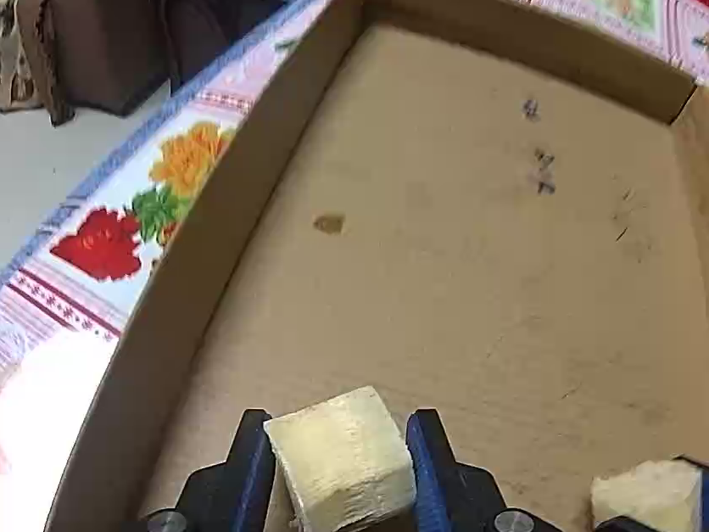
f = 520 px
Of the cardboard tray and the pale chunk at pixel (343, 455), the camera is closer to the pale chunk.
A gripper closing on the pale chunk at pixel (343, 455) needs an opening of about 2.6cm.
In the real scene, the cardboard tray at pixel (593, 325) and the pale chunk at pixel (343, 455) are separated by 11.9cm, point to point.
